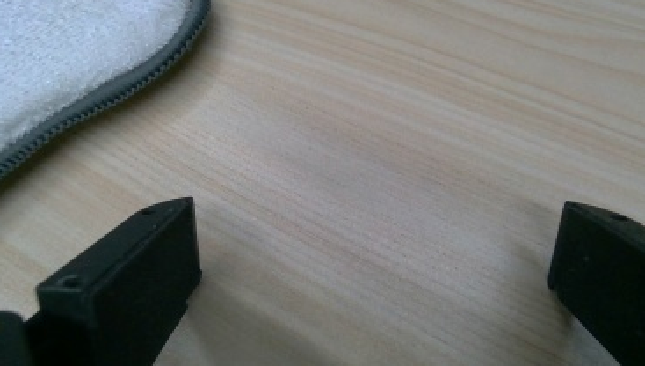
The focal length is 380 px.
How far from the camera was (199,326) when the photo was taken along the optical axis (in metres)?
0.09

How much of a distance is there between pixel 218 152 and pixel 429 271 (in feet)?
0.23

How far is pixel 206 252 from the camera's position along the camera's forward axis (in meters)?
0.10

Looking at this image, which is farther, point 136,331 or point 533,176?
point 533,176

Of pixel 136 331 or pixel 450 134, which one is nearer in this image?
pixel 136 331

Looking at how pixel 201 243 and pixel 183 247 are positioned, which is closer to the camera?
pixel 183 247

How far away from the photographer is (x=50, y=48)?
0.12 meters

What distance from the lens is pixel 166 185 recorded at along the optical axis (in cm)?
11.3

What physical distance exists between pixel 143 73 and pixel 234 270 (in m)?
0.07

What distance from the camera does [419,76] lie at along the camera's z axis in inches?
5.10

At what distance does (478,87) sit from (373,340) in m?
0.09

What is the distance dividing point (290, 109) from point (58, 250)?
3.00 inches

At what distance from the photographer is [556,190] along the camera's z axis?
10.8 cm

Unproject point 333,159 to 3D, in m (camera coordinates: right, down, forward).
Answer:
(0.003, -0.007, 0.115)

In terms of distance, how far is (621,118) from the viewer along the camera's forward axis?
119 millimetres

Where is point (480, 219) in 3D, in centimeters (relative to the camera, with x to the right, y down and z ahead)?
(4.4, 1.0, 10.5)

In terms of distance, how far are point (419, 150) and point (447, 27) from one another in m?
0.06

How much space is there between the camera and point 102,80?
0.389 ft

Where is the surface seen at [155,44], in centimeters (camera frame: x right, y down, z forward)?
(-5.4, -4.5, 12.5)

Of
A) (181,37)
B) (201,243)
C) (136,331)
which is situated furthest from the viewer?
(181,37)

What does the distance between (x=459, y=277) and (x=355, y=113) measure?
2.31 inches

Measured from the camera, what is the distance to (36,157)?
11.8 cm

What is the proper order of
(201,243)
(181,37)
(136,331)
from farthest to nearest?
1. (181,37)
2. (201,243)
3. (136,331)
